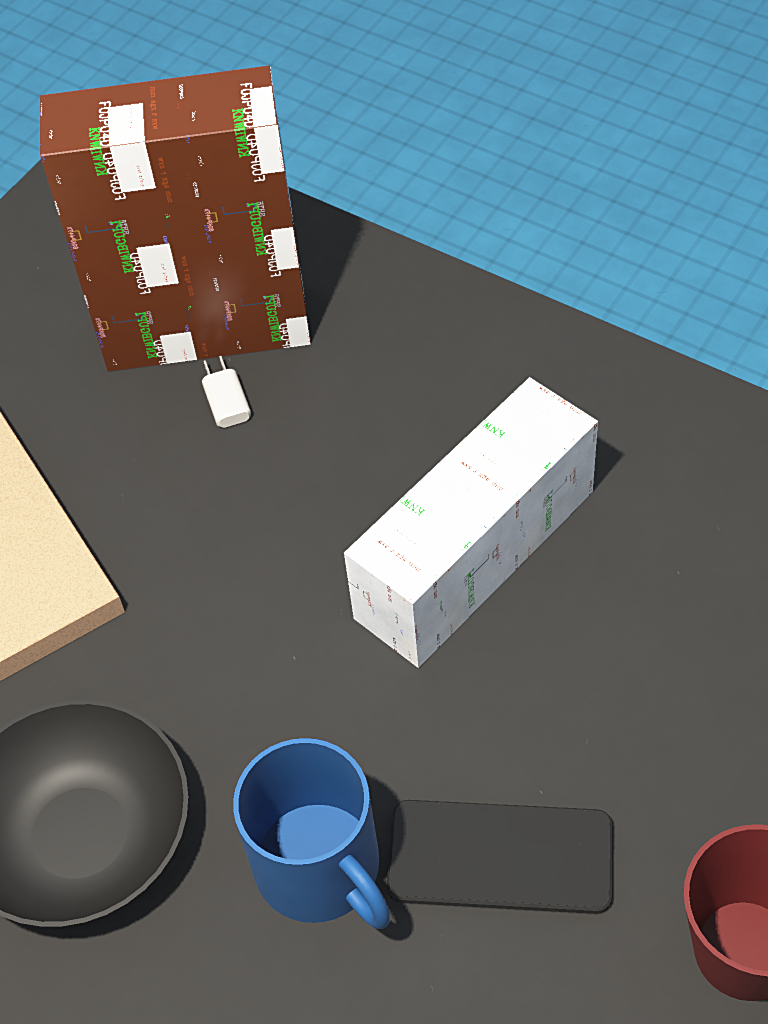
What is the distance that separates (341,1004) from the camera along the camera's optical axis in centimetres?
101.3

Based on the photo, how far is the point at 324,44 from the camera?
2.467 metres

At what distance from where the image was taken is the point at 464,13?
97.91 inches

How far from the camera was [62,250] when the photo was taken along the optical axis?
1383 millimetres

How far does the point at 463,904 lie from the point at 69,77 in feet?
5.751

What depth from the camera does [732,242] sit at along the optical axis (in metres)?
2.197

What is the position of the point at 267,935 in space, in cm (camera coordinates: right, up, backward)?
(-7.3, -26.5, -104.1)

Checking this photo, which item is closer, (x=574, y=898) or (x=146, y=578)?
(x=574, y=898)

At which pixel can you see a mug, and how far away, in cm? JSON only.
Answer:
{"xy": [307, 822], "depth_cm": 107.8}

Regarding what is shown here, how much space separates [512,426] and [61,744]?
1.222 feet

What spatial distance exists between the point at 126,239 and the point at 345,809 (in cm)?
43.4

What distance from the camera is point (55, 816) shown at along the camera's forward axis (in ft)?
3.579

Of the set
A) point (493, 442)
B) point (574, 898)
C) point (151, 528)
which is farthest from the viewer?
point (151, 528)

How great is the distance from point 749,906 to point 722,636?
0.638ft

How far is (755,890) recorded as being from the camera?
101.8cm

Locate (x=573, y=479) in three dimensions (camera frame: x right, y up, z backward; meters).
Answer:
(0.133, 0.023, -1.169)

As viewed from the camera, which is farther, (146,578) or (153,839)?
(146,578)

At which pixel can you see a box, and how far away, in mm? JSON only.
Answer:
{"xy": [472, 521], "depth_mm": 1102}

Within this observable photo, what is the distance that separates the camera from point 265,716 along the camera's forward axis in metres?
1.127
